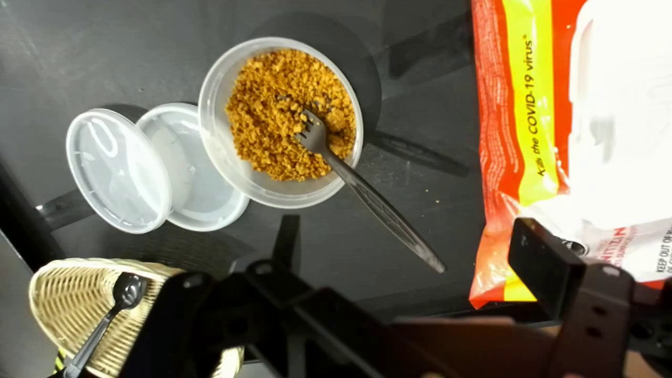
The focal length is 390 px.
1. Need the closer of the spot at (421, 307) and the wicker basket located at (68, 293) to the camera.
Looks like the spot at (421, 307).
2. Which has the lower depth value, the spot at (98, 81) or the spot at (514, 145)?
The spot at (514, 145), I think.
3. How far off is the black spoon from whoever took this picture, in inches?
Maybe 16.0 in.
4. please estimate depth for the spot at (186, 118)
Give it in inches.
Its depth is about 12.6 in.
